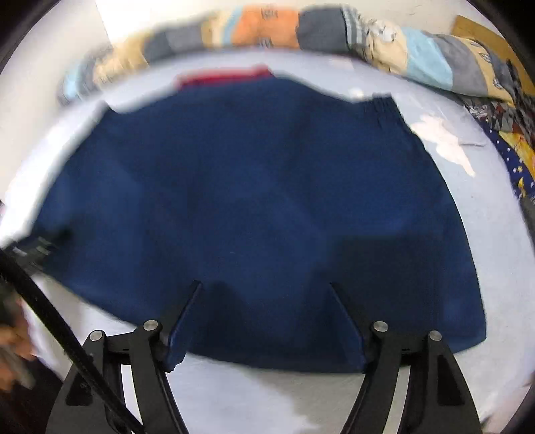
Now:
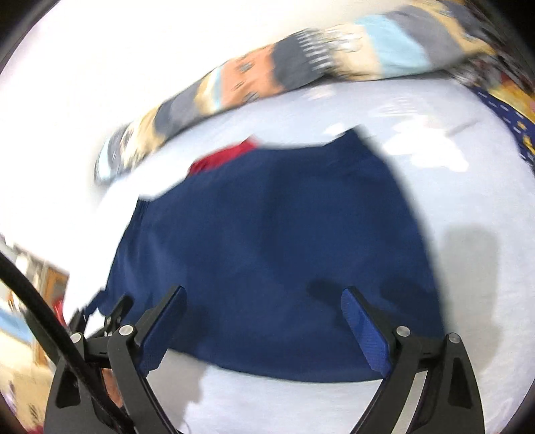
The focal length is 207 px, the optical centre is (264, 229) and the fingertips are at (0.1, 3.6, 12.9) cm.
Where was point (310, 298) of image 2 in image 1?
[337, 255]
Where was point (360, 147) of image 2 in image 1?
[396, 113]
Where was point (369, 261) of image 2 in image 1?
[412, 222]
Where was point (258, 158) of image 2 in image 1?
[280, 82]
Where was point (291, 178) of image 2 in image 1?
[319, 112]
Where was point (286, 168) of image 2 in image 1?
[315, 103]
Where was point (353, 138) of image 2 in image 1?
[390, 103]
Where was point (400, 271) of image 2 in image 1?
[438, 242]
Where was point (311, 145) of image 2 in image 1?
[337, 94]
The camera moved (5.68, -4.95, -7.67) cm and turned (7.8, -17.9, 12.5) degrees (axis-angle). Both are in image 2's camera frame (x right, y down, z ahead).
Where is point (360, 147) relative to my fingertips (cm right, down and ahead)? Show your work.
In image 1: (396, 113)
Lens distortion: too large to triangulate
Depth by eye ≈ 24.1 cm
Right of the camera ≈ 13.0 cm
Down from the camera ≈ -11.1 cm
Offset = (right, down, depth) - fingertips = (13.0, -11.1, 24.1) - (0.1, 3.6, 12.9) = (12.9, -14.7, 11.2) cm
Between the fingers? no
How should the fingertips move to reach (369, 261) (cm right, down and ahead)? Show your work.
In image 1: (412, 222)
Lens distortion: too large to triangulate
Depth by eye ≈ 17.1 cm
Right of the camera ≈ 9.7 cm
Down from the camera ≈ 3.0 cm
Offset = (right, down, depth) - fingertips = (9.7, 3.0, 17.1) - (0.1, 3.6, 12.9) = (9.6, -0.6, 4.2) cm
Between the fingers? no
